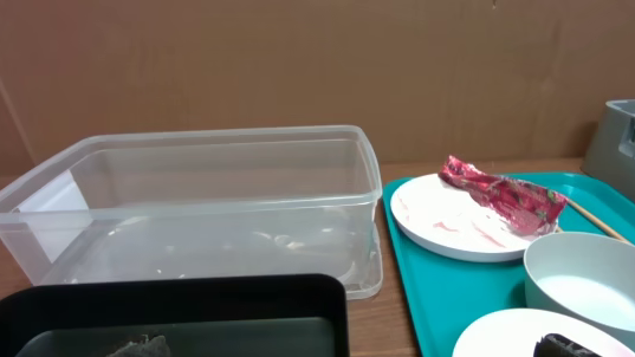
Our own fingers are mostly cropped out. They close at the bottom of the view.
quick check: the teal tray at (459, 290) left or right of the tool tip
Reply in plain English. Looks like right.
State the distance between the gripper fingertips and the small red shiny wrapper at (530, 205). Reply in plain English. Around 0.365 m to the small red shiny wrapper at (530, 205).
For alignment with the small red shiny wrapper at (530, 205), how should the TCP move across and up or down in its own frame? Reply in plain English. In the gripper's frame, pointing the fingers straight at the small red shiny wrapper at (530, 205) calls for a shift of 0.187 m to the right and 0.097 m down.
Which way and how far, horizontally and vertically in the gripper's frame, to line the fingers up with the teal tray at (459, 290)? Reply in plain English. The sideways and vertical offset from the gripper's axis to the teal tray at (459, 290) is 0.098 m to the right and 0.148 m down.
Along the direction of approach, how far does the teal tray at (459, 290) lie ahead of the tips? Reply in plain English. I'd say 0.219 m.
